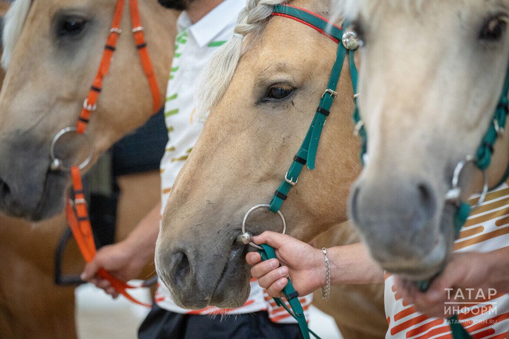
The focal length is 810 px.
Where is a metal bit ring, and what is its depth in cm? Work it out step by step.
Position in the image: (252, 211)
Edges: (242, 228), (283, 215)
Span in the image = sqrt((283 - 242)^2 + (228 - 215)^2) = 43 px
Real span: about 6.7 cm
Depth = focal length * real span / span in the image = 810 * 6.7 / 43 = 126.2 cm
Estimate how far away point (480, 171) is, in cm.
103.0
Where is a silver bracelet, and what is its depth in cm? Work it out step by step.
Position in the image: (327, 277)
Edges: (326, 248), (326, 300)
Span in the image = 300 - 248 = 52 px
Real span: about 7.9 cm
Depth = focal length * real span / span in the image = 810 * 7.9 / 52 = 123.1 cm
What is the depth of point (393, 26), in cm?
102.7
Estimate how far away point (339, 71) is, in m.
1.248
